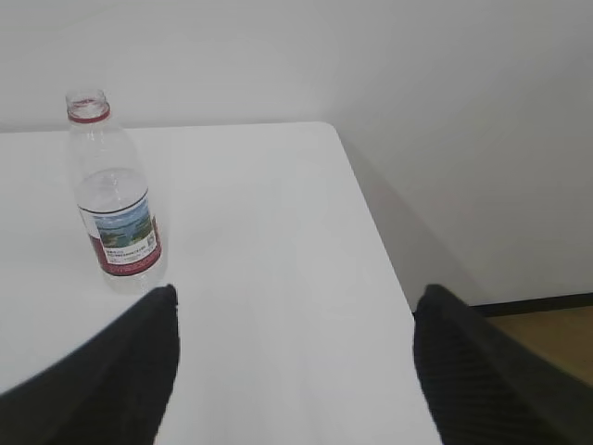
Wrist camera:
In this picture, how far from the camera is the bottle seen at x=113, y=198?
around 0.397 m

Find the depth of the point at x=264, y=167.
around 0.663 m

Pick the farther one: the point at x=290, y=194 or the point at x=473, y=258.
the point at x=473, y=258

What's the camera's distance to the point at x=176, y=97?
around 0.693 m

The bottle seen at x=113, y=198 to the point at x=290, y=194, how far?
around 0.272 m

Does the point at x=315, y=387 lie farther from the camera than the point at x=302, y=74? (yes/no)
no

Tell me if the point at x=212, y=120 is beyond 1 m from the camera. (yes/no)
no

